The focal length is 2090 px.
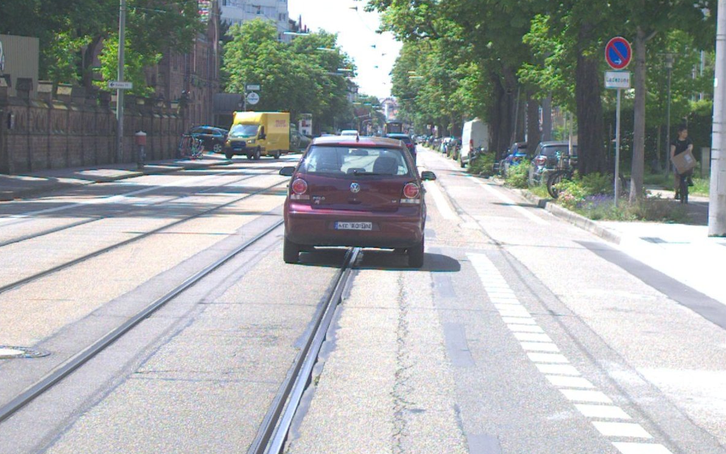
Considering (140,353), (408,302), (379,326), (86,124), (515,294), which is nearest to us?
(140,353)

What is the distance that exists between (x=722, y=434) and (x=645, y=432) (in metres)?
0.42

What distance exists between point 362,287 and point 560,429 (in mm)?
9479

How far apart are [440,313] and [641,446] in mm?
7252

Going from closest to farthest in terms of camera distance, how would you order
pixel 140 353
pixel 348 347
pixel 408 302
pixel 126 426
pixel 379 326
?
pixel 126 426 < pixel 140 353 < pixel 348 347 < pixel 379 326 < pixel 408 302

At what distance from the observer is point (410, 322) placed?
16.7 meters

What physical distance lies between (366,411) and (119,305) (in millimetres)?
6657

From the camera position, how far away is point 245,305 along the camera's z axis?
1798 cm

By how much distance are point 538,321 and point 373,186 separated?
5836 millimetres

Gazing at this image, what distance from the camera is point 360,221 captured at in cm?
2277

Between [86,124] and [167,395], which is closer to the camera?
[167,395]

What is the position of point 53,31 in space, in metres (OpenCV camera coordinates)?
(-11.36, -7.14, 76.40)

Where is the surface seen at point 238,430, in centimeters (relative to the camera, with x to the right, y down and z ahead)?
(-63, 102, 1053)

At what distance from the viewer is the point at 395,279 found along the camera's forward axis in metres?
21.9

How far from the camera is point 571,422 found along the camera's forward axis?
11229 mm

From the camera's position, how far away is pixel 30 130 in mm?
61634

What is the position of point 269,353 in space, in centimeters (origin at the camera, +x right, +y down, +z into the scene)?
(-64, 86, 1430)

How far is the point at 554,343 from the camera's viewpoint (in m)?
15.5

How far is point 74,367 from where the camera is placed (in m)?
13.2

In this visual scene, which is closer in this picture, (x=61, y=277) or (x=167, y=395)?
(x=167, y=395)

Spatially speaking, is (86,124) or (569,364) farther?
(86,124)

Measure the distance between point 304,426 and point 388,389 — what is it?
1.71 meters

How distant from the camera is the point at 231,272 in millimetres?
22385
